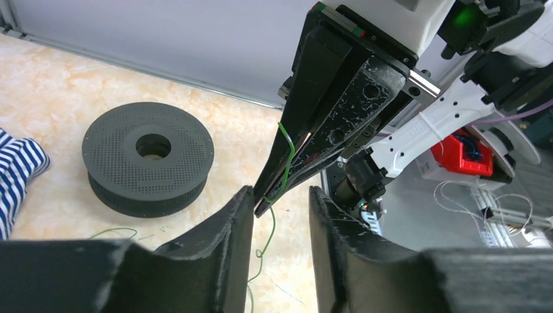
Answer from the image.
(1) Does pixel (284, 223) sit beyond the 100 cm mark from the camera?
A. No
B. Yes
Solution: A.
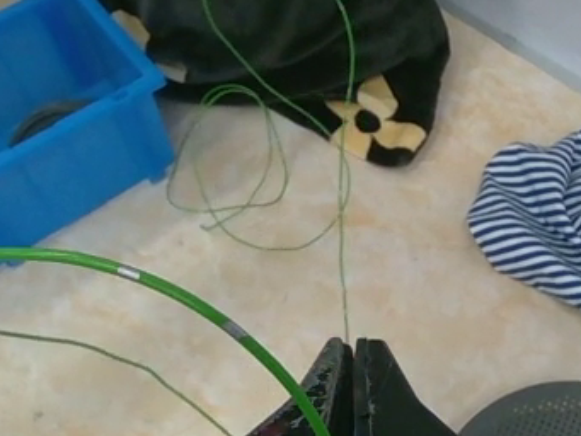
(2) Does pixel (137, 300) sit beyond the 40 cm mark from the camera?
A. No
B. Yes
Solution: B.
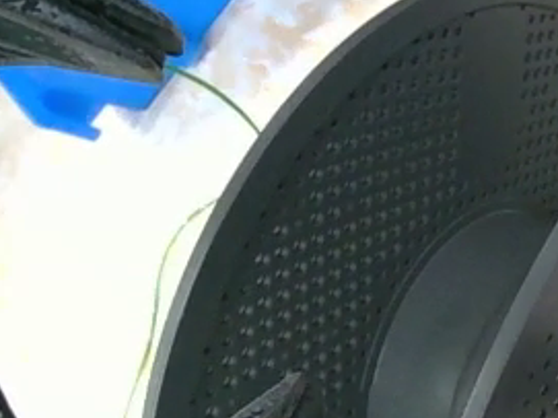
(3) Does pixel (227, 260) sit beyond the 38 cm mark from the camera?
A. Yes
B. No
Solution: B.
